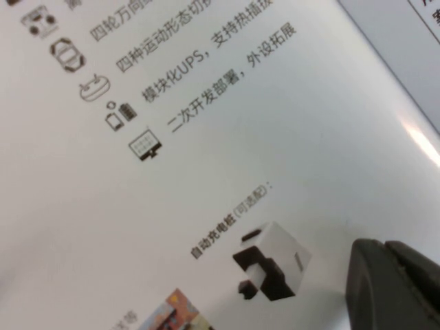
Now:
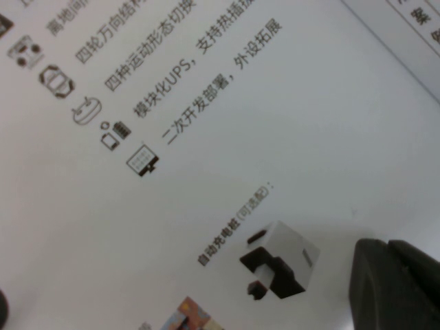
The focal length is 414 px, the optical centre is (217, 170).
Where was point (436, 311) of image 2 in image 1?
on the gripper
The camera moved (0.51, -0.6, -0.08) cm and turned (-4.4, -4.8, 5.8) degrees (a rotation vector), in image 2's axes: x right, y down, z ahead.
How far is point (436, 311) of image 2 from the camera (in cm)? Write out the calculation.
Same point in image 1: it moves with the camera, so can't triangulate
Estimated depth ≈ 7.9 cm
